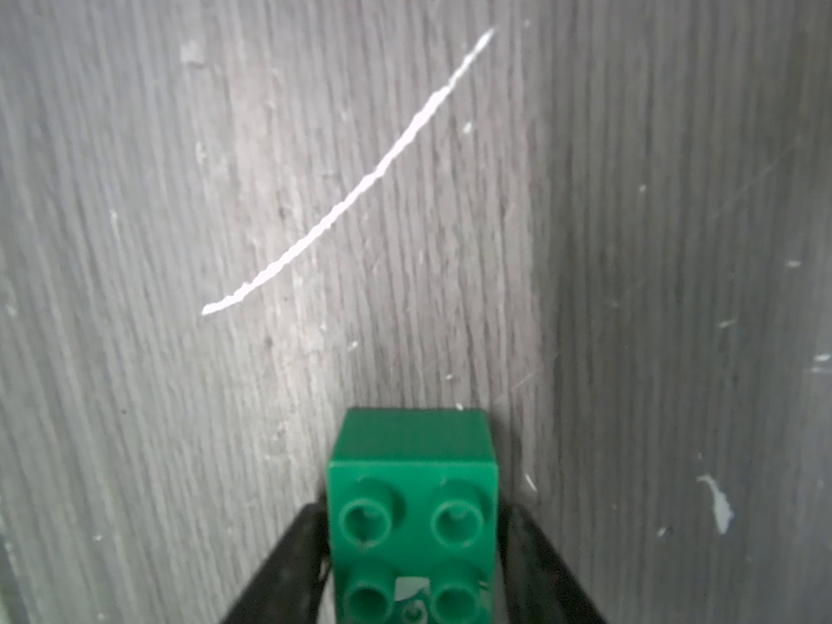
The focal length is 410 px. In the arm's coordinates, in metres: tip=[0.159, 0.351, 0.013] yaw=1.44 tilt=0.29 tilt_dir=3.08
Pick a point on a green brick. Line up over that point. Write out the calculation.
Green brick: at (412, 460)
Going straight down, the gripper lands at: (423, 523)
Error right in the picture ≈ -0.001 m
Error up in the picture ≈ 0.025 m
Picture right, in the arm's axes = (cos(yaw), sin(yaw)) = (cos(1.44), sin(1.44)) = (0.130, 0.991)
Picture up, in the arm's axes = (-sin(yaw), cos(yaw)) = (-0.991, 0.130)
Move = error right × picture right + error up × picture up = -0.001 × (0.130, 0.991) + 0.025 × (-0.991, 0.130) = (-0.025, 0.002) m
New position = tip + move = (0.159, 0.351) + (-0.025, 0.002) = (0.134, 0.353) m
Distance to move = √((-0.025)² + 0.002²) = 0.025 m
Already lined up (within 0.02 m)? 0.025 ≥ 0.02, so no
